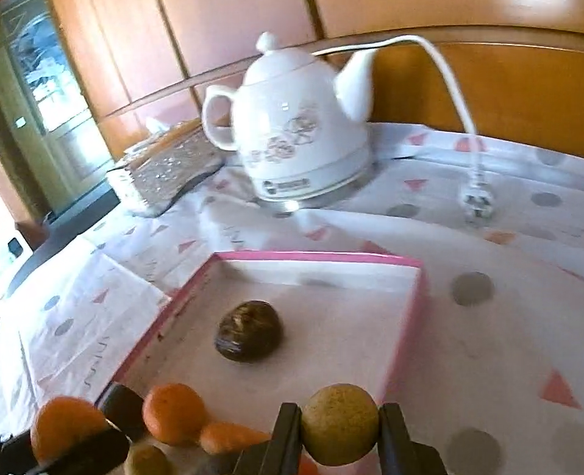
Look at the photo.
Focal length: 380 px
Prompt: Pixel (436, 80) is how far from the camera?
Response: Somewhere near 39.9 cm.

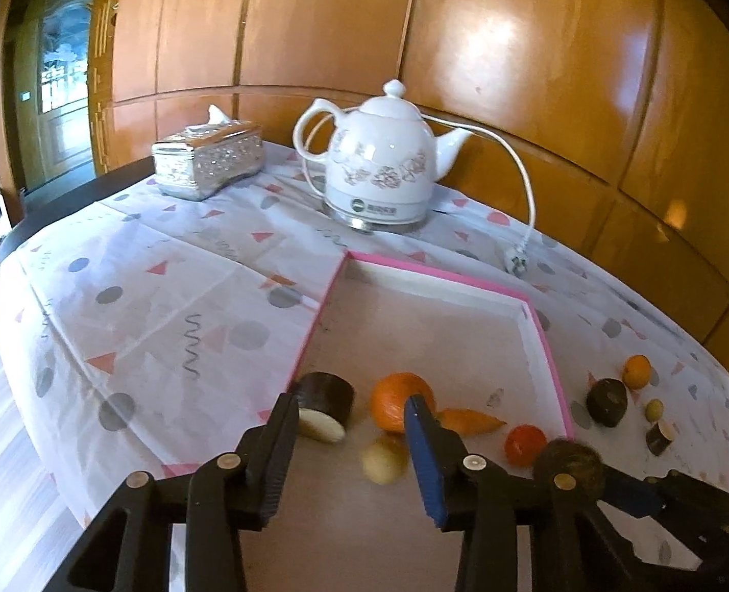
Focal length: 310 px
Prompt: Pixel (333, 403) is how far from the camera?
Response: Somewhere near 15.8 cm.

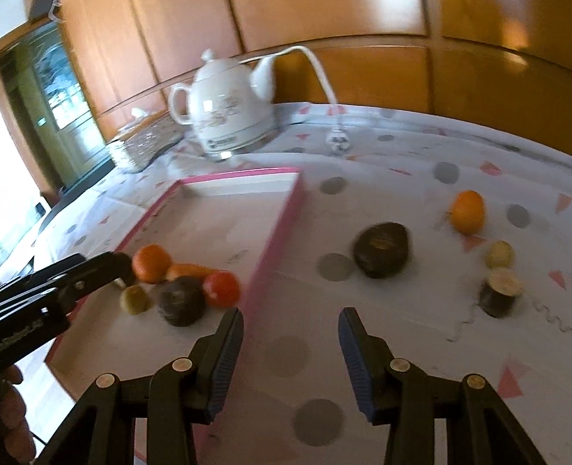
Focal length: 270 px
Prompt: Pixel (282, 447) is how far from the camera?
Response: Somewhere near 12.0 cm.

